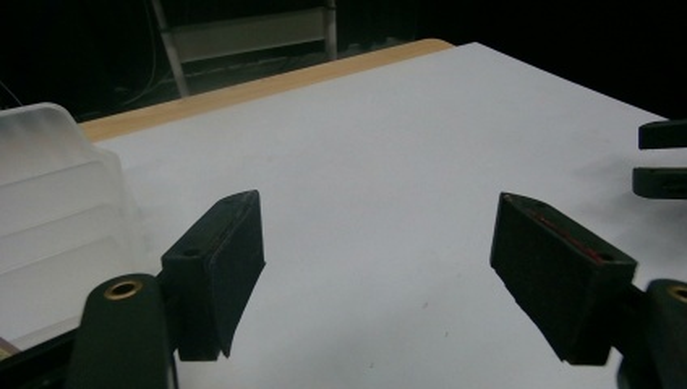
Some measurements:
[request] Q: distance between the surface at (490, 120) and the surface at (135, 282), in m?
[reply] 0.408 m
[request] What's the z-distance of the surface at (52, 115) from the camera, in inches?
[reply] 9.5 in
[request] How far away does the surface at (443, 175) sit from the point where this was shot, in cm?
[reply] 33.0 cm
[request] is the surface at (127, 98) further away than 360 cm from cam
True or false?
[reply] false
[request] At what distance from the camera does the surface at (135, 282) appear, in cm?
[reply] 6.7 cm
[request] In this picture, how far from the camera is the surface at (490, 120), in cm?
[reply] 40.2 cm
